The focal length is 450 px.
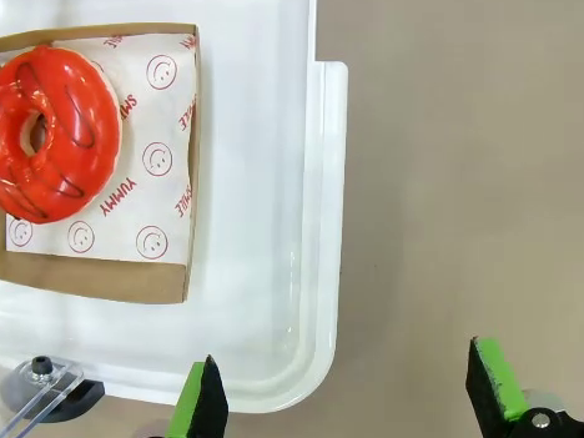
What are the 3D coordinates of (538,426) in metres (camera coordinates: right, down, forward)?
(0.058, 0.048, 0.087)

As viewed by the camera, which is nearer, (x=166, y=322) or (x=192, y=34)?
(x=192, y=34)

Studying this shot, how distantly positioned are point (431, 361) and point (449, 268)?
57mm

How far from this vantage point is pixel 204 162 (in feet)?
0.737

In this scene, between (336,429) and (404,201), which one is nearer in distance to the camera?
(404,201)

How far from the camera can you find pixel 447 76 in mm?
220

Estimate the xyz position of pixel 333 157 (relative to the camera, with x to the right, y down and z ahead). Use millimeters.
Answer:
(19, -28, 203)

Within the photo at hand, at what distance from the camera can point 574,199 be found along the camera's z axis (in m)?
0.227

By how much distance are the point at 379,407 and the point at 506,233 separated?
0.414ft

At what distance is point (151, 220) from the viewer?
0.233 m

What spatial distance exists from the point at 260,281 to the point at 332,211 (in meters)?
0.058

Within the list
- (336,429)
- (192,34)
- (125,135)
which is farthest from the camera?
(336,429)

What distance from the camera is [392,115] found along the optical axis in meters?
0.225

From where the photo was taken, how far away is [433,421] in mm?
253

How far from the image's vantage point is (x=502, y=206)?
0.230 m

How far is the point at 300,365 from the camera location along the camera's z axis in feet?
0.733

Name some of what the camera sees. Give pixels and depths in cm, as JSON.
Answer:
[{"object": "card boat", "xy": [81, 280], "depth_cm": 22.3}]

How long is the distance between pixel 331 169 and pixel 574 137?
147mm
